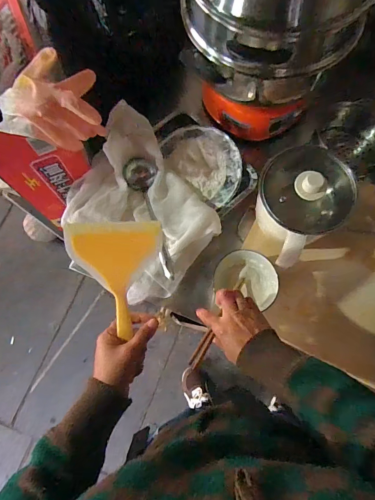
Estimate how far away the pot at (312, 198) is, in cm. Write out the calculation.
Edge pixels: (260, 230), (343, 163)
Physical size ≈ 19.7 cm
Size in pixels = √((343 − 260)² + (230 − 163)²) = 107 px
Focal length ≈ 320 px
Depth = focal length × physical size ÷ size in pixels = 320 × 19.7 ÷ 107 = 58.9 cm
